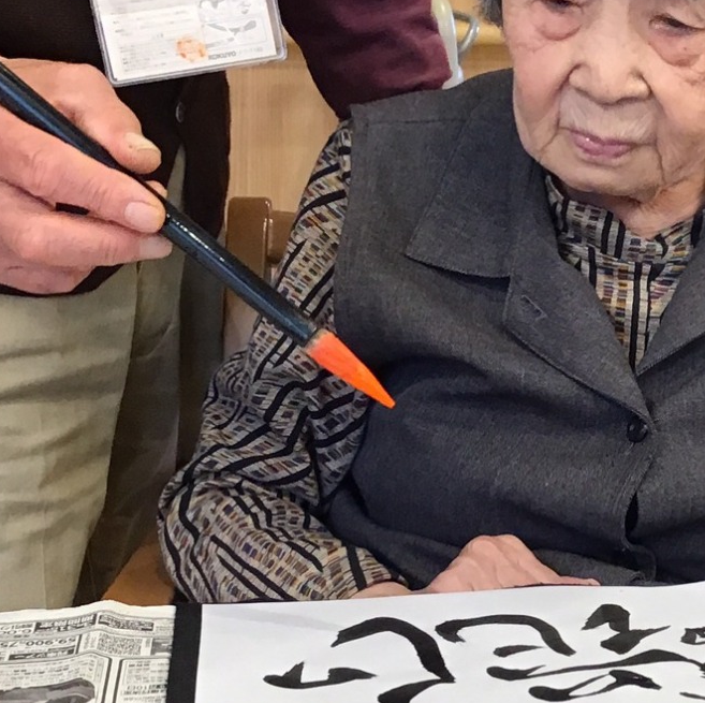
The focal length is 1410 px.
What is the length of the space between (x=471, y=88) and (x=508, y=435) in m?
0.36

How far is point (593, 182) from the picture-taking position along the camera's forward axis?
1.18 metres

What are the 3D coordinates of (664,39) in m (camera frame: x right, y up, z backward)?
(0.26, 0.26, -1.14)

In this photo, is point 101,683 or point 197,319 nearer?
point 101,683

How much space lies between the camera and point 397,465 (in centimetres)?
124

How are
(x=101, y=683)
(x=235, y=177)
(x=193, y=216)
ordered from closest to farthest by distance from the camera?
(x=101, y=683) < (x=193, y=216) < (x=235, y=177)

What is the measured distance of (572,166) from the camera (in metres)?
1.19

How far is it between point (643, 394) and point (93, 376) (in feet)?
1.64

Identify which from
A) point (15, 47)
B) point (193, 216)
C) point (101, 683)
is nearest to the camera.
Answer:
point (101, 683)

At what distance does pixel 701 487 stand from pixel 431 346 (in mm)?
256

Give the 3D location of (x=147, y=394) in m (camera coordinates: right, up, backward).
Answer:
(-0.21, -0.04, -1.49)

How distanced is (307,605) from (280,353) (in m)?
0.37

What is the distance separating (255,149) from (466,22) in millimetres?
418

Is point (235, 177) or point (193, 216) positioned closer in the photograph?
point (193, 216)

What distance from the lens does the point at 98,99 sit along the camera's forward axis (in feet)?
3.05

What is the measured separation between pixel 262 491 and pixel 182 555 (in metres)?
0.10

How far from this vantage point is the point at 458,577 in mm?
1102

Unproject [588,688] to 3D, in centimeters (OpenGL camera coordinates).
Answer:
(13, -19, -80)

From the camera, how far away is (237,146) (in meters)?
2.39

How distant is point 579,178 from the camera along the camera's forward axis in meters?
1.19

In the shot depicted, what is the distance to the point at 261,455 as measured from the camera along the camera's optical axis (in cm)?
128

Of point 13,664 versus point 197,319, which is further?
point 197,319

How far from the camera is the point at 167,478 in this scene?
1577 millimetres
